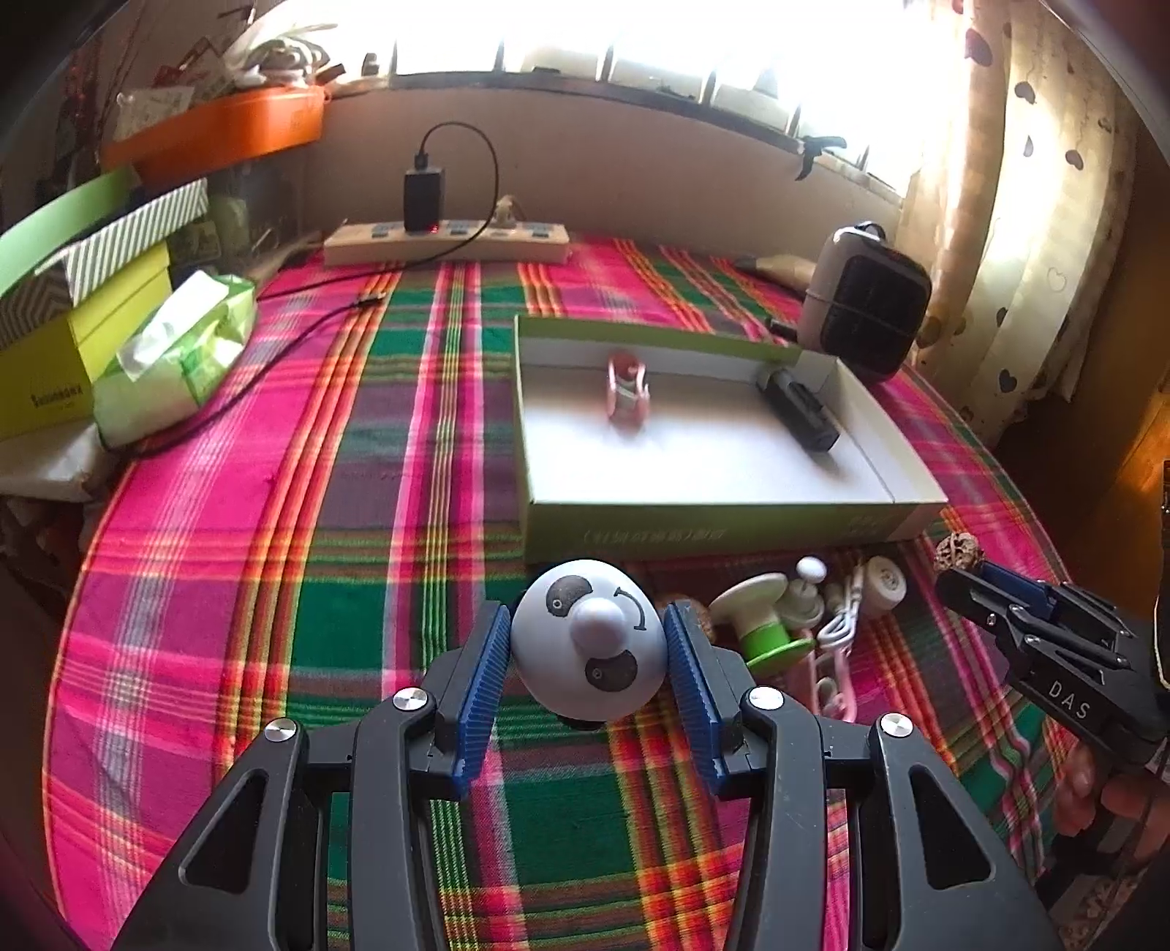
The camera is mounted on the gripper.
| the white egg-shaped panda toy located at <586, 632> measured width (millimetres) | 39 |
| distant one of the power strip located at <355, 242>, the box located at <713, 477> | power strip |
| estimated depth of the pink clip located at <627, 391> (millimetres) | 246 |
